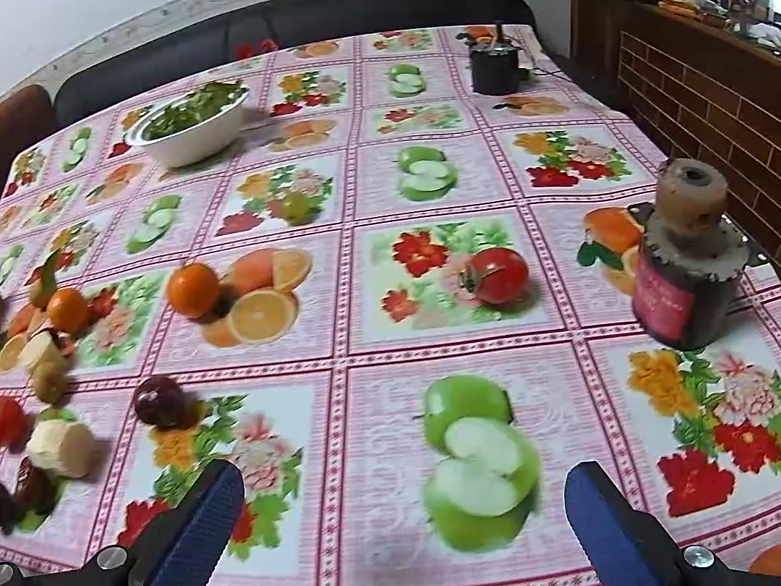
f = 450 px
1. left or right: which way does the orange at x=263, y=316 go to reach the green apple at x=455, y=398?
Right.
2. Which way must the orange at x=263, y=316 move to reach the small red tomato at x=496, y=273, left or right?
Right.
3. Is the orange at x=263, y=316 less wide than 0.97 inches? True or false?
False.
